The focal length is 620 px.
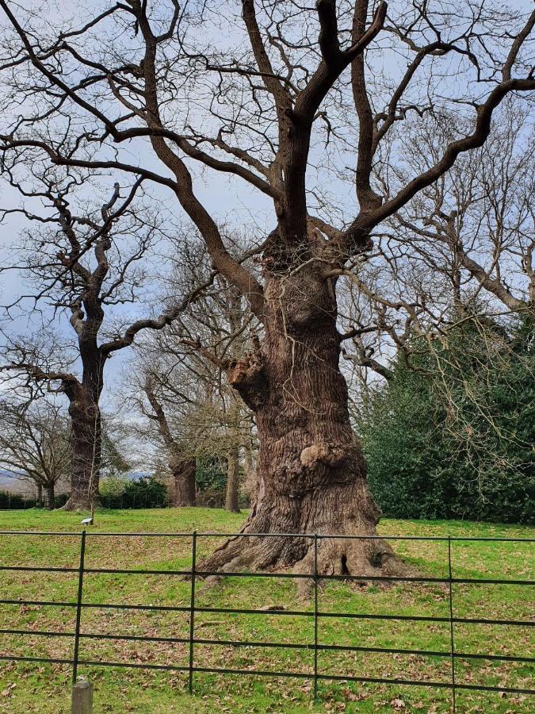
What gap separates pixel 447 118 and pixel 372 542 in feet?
24.0

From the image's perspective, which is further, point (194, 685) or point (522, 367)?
point (522, 367)

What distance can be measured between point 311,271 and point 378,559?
4.08m

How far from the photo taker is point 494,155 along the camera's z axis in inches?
681

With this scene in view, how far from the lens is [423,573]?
27.6ft

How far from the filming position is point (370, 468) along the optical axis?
18.2 metres

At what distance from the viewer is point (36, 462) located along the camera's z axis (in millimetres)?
26297

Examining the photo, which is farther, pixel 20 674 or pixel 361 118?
pixel 361 118

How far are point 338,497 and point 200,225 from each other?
4.82 metres

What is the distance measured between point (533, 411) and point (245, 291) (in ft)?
31.7

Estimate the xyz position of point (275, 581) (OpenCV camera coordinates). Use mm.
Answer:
(102, 2876, 7980)

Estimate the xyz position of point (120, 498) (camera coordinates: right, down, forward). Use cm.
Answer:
(-625, 600, 2634)

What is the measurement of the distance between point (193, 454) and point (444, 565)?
12.2 metres

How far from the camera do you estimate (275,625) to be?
662 cm

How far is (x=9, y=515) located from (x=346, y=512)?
1499 centimetres

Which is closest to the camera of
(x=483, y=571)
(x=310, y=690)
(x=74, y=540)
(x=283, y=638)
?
(x=310, y=690)

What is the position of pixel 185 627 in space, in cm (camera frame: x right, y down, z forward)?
(-87, 284, 653)

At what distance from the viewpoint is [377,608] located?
22.8 ft

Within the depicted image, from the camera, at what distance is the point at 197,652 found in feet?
18.9

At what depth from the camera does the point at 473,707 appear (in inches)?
185

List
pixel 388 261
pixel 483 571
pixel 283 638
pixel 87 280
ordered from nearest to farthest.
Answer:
pixel 283 638 → pixel 388 261 → pixel 483 571 → pixel 87 280

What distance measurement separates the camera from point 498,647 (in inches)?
235
